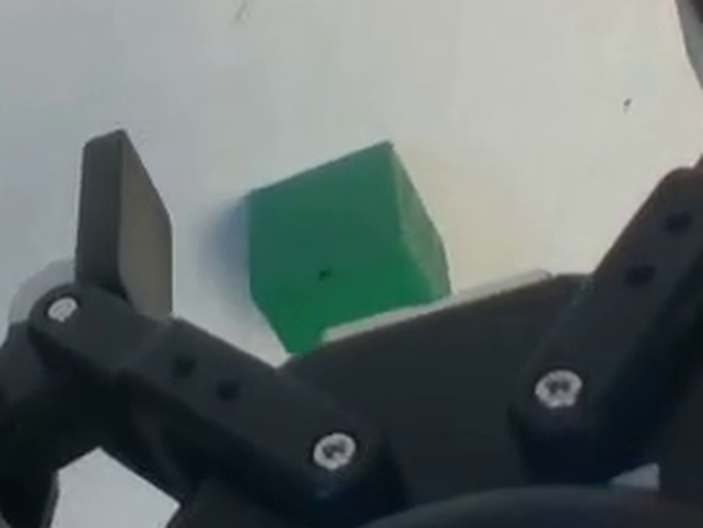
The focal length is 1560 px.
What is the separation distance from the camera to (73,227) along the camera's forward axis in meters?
0.513

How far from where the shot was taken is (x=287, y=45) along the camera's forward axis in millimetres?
472

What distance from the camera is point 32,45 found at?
0.466m

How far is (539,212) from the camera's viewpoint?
51.9 centimetres

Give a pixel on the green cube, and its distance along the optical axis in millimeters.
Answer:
(343, 243), 469 millimeters

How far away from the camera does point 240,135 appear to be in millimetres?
492

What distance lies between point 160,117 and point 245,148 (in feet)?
0.095

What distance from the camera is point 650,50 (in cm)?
48.1

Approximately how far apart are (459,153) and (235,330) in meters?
0.104

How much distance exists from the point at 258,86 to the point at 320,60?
0.82 inches

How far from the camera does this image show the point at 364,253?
46.3 centimetres

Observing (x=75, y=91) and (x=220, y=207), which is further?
(x=220, y=207)

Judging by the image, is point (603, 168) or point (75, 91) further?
point (603, 168)

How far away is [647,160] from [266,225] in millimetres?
123

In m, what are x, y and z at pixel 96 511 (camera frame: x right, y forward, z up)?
(-0.100, 0.606, -0.097)

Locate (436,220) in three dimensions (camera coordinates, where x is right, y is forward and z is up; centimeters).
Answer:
(2.8, 51.9, 1.4)

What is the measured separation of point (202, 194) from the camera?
1.662 ft
